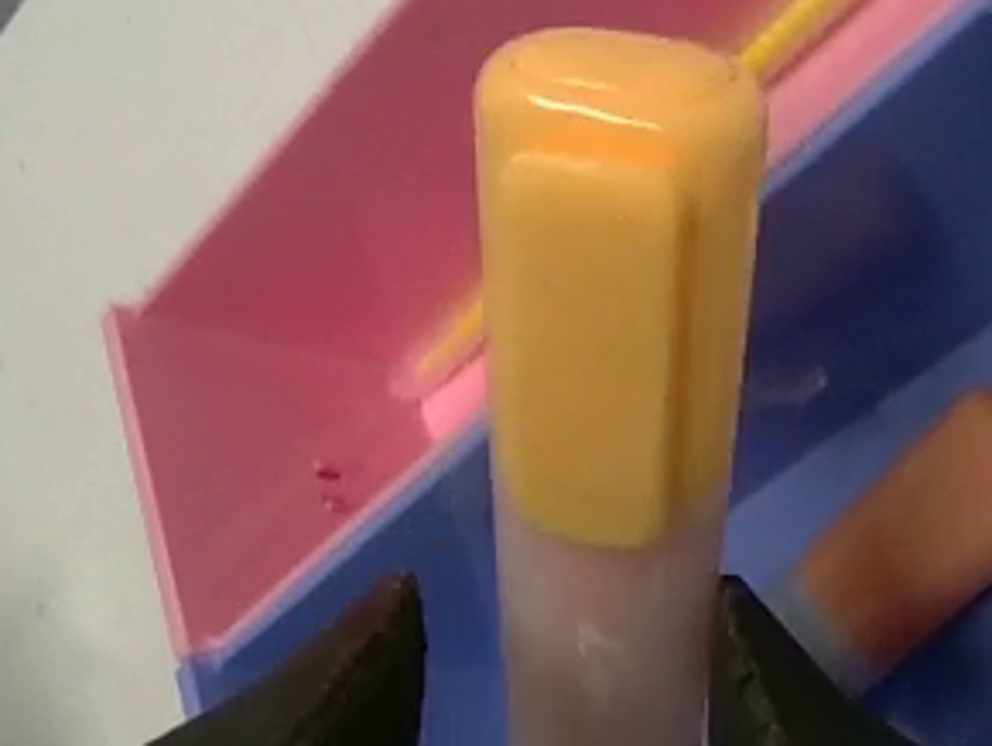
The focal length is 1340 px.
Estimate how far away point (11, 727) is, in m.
0.413
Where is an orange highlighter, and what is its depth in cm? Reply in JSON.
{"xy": [614, 138], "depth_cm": 11.3}
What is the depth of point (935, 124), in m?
0.160
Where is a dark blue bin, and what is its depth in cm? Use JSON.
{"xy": [966, 234], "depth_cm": 18.6}
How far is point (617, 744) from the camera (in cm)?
15.7
